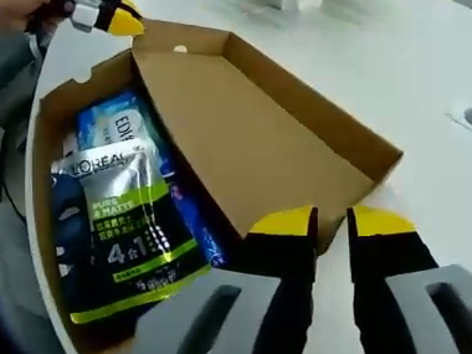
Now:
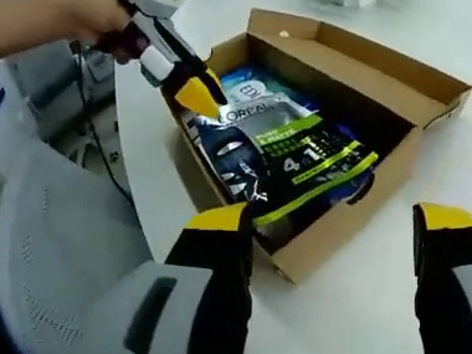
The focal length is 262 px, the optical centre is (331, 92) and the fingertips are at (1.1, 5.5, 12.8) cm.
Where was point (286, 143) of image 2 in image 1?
[120, 221]
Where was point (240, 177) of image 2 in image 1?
[68, 256]
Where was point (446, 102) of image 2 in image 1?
[369, 174]
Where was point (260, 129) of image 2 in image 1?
[101, 194]
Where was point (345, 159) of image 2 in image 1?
[174, 264]
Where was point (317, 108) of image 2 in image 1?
[172, 170]
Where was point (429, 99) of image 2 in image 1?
[346, 166]
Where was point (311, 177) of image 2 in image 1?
[132, 278]
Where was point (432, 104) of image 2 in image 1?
[349, 175]
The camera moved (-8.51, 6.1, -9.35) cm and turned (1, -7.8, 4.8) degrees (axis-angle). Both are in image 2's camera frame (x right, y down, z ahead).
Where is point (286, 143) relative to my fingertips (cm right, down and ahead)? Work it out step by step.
Same point in image 1: (120, 221)
Lens distortion: too large to triangulate
Depth by eye ≈ 23.6 cm
Right of the camera = (x − centre x) × depth / focal length = (286 − 331) × 23.6 / 262 = -4.1 cm
Down from the camera = (y − centre y) × depth / focal length = (143 − 92) × 23.6 / 262 = 4.6 cm
From the fingertips = (right, down, depth) − fingertips = (-4.1, 4.6, 23.6) − (1.1, 5.5, 12.8) = (-5.2, -0.9, 10.8) cm
Between the fingers? no
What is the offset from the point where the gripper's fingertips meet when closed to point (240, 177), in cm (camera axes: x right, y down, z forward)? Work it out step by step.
Same point in image 1: (68, 256)
Lens distortion: too large to triangulate
Depth by eye ≈ 19.2 cm
Right of the camera ≈ -7.3 cm
Down from the camera ≈ 6.8 cm
From the fingertips = (right, down, depth) − fingertips = (-7.3, 6.8, 19.2) − (1.1, 5.5, 12.8) = (-8.4, 1.3, 6.4) cm
Between the fingers? no
